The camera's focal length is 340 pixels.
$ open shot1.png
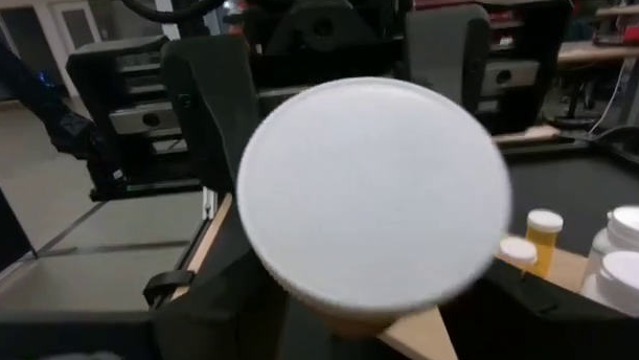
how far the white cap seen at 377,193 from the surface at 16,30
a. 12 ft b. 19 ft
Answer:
b. 19 ft
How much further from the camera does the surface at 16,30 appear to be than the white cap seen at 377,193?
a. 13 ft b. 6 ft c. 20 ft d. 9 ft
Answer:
a. 13 ft
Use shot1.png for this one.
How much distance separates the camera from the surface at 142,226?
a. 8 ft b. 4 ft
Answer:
a. 8 ft
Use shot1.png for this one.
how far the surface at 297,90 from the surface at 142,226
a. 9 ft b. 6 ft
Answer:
a. 9 ft
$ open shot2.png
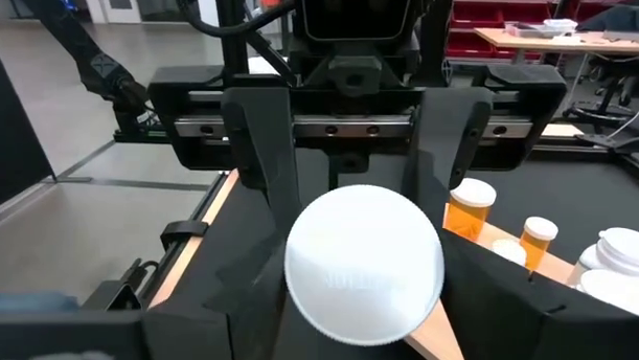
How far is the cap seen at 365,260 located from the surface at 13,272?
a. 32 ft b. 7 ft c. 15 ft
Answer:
b. 7 ft
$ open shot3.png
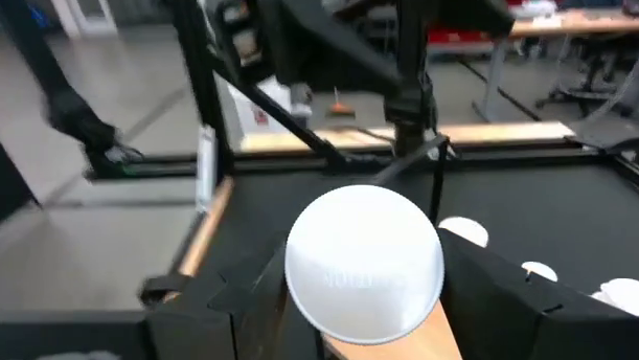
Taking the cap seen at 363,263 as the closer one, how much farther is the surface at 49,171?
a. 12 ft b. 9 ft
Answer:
b. 9 ft
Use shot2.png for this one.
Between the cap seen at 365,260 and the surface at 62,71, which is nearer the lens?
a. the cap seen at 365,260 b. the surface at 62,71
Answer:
a. the cap seen at 365,260
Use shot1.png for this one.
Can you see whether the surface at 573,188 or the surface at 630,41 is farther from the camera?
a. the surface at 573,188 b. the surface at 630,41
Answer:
b. the surface at 630,41
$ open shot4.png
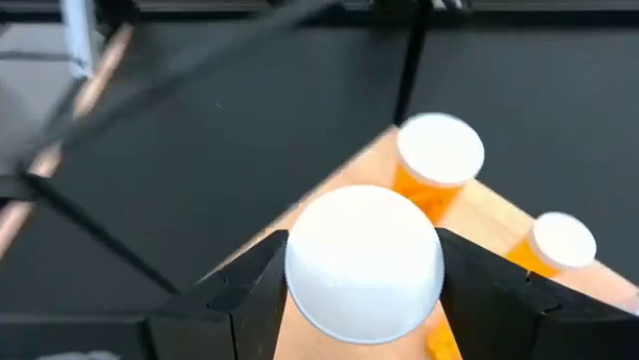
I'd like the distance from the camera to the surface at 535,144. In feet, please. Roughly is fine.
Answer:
1 ft
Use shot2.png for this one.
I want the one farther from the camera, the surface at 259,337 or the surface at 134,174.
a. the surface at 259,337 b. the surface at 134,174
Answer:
b. the surface at 134,174
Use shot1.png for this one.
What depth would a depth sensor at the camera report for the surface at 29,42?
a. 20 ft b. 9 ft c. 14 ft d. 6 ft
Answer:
c. 14 ft
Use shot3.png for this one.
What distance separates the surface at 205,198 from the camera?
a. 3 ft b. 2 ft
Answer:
b. 2 ft
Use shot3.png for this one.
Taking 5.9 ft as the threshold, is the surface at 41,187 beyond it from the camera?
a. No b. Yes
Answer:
b. Yes
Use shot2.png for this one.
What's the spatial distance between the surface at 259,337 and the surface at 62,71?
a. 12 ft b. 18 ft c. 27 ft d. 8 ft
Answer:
b. 18 ft
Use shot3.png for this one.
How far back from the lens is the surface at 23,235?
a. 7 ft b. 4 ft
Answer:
a. 7 ft
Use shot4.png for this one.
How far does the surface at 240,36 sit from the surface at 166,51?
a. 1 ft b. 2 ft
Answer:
a. 1 ft
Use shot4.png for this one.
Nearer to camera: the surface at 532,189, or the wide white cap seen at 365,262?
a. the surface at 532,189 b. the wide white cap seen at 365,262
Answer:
b. the wide white cap seen at 365,262
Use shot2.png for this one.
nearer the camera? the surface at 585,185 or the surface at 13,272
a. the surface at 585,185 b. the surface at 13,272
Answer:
a. the surface at 585,185
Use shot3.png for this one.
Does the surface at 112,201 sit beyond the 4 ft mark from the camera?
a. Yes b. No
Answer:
a. Yes
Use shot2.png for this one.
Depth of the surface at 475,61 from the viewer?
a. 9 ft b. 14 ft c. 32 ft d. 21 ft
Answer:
b. 14 ft
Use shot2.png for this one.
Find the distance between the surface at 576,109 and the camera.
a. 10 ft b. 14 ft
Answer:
a. 10 ft
